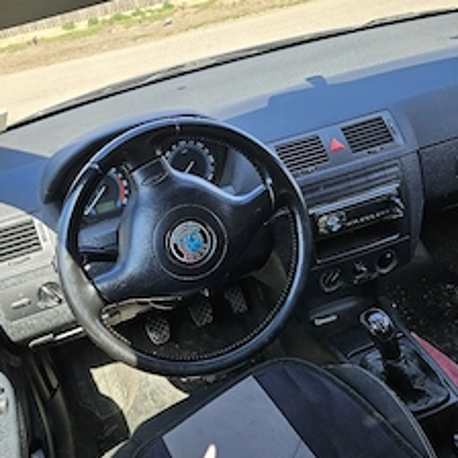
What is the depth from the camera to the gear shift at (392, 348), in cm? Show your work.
Edges: (365, 311), (417, 399)
Physical size parallel to the image plane ≈ 17.8 cm
Size in the image = √((417 − 365)² + (399 − 311)²) = 102 px
Focal length ≈ 540 px
Distance = focal length × physical size / size in the image = 540 × 17.8 / 102 = 94.2 cm
